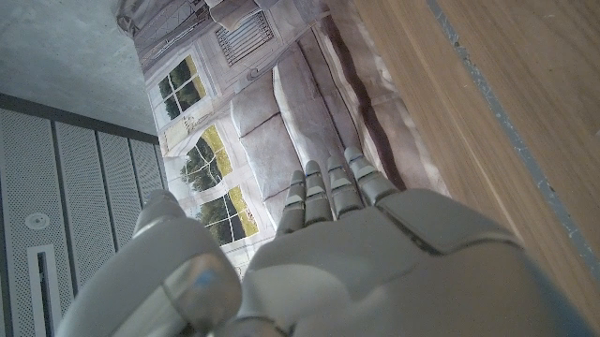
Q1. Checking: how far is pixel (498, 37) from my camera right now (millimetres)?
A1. 225 mm.

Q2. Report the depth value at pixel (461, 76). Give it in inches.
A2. 11.8 in.

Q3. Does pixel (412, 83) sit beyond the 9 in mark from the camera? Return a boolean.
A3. True

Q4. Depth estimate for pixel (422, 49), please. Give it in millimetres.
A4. 367 mm.

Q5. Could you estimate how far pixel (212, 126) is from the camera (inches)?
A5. 25.8 in.

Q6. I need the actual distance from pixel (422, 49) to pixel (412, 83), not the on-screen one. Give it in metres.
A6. 0.094 m.

